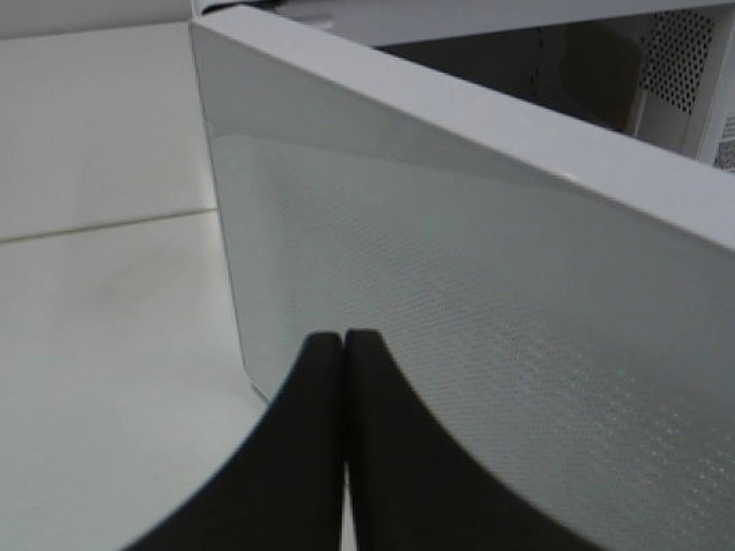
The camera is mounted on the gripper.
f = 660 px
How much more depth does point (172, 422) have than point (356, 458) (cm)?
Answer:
It's 32.7 cm farther away.
